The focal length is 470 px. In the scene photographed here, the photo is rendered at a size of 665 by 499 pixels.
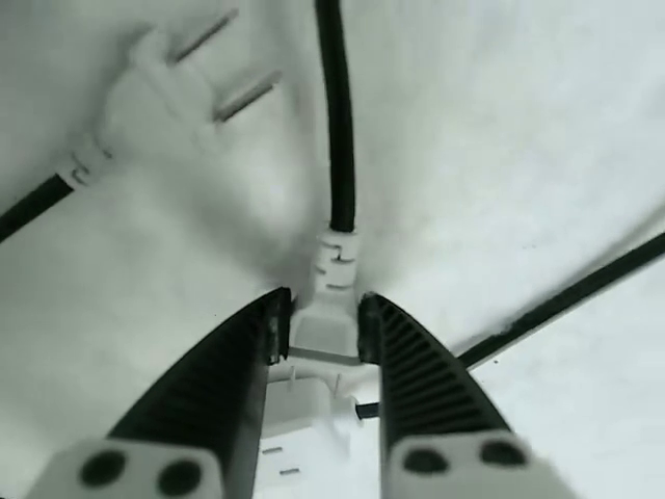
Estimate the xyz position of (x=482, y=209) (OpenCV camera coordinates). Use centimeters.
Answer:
(3.7, -0.8, 11.1)

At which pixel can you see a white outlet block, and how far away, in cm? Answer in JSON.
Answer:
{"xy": [295, 415], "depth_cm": 13.9}

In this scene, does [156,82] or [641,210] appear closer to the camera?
[156,82]

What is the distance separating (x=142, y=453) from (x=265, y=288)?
0.062m

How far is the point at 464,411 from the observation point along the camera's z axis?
0.087 metres

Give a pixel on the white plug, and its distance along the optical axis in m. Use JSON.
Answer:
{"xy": [336, 264], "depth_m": 0.111}

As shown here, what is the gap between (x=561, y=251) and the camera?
0.380ft

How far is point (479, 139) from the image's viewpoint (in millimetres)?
101

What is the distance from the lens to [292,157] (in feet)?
0.350

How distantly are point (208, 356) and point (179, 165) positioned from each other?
1.74 inches

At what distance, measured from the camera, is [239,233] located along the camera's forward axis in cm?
12.1

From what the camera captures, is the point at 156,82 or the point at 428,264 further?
the point at 428,264

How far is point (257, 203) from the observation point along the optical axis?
0.376 feet

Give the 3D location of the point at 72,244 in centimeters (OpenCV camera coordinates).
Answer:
(-6.8, 0.1, 12.7)

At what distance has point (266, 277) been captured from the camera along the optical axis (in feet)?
0.422

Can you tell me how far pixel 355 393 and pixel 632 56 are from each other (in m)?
0.117

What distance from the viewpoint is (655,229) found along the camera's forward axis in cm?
11.0

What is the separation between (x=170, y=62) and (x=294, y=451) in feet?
0.364

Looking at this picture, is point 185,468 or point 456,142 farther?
point 456,142
